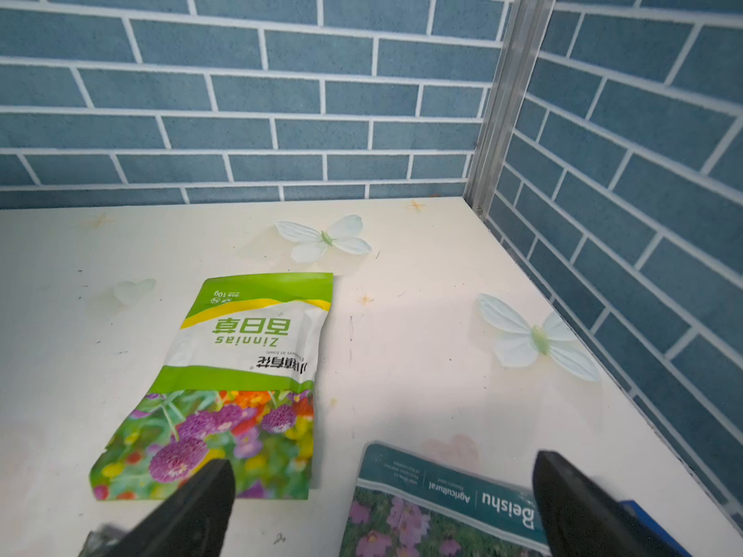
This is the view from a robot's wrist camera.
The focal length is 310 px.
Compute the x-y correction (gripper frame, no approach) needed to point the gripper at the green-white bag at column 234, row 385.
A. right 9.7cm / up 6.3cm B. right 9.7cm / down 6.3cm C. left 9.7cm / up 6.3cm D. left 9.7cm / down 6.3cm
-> D
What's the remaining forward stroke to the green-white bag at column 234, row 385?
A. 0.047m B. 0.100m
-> B
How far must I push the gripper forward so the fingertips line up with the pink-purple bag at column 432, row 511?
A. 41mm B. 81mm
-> A
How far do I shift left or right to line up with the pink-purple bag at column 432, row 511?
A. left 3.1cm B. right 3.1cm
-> B
